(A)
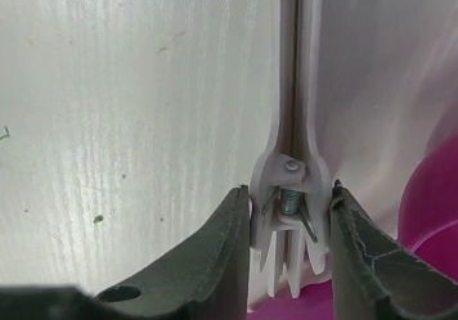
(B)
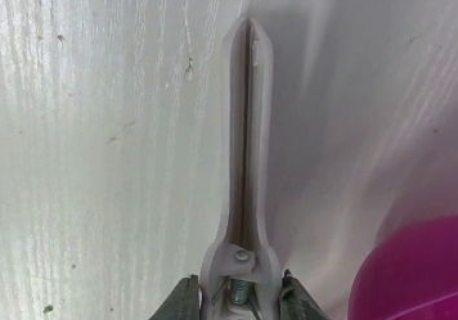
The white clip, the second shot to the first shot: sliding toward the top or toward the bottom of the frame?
toward the top
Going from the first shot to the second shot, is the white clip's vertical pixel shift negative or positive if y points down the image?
positive
